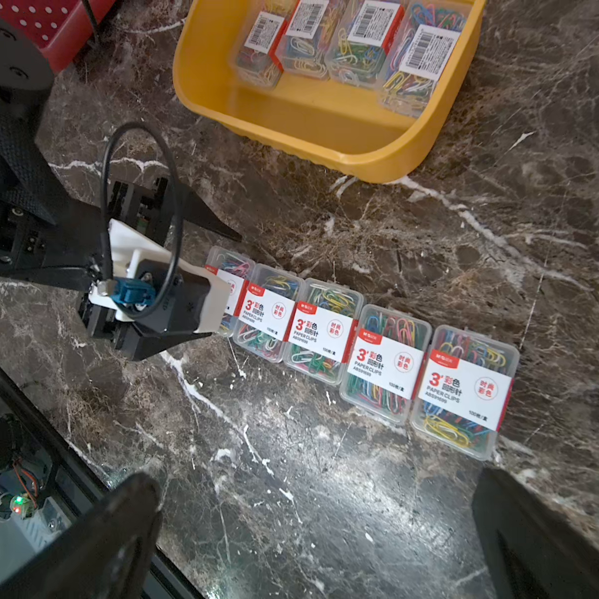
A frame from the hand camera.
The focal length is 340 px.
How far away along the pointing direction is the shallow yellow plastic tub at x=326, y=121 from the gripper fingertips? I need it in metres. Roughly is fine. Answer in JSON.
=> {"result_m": 0.27}
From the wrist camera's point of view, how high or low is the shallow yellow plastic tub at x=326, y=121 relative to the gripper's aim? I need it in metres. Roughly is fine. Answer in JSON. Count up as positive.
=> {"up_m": 0.09}
